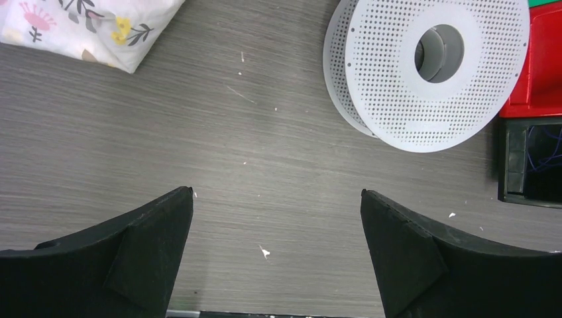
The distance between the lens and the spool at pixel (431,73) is 317 mm.
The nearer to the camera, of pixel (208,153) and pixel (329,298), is pixel (208,153).
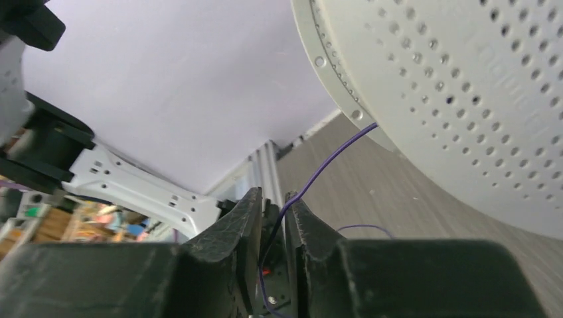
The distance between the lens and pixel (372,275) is 34 mm.
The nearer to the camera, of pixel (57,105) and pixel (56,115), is pixel (56,115).
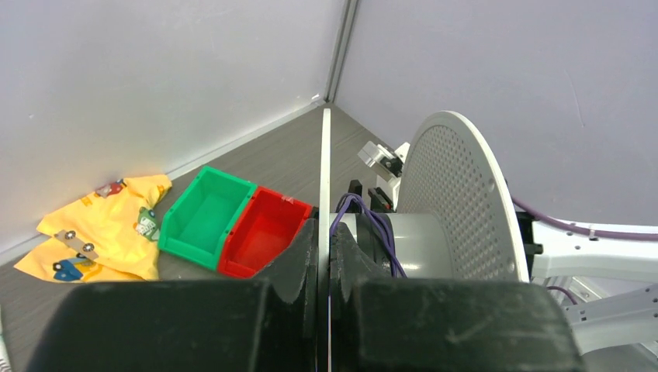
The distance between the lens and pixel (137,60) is 562 mm.
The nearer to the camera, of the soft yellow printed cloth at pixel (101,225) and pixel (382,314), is pixel (382,314).
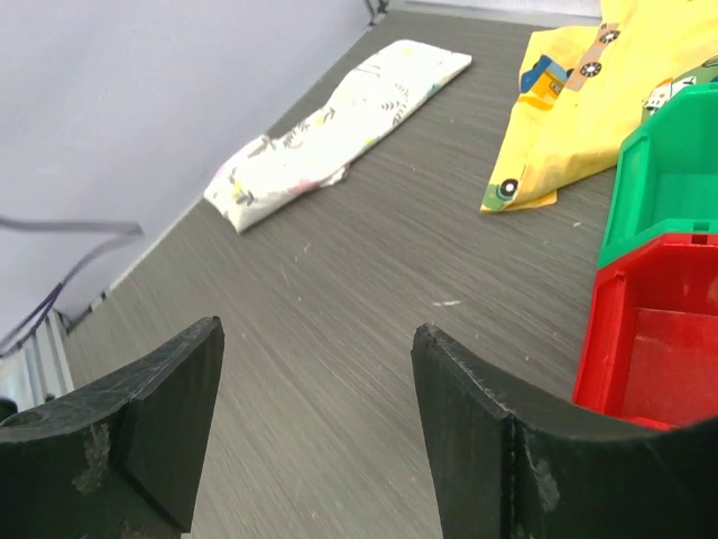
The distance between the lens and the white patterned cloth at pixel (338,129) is 604 mm.
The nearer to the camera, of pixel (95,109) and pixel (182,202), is pixel (95,109).
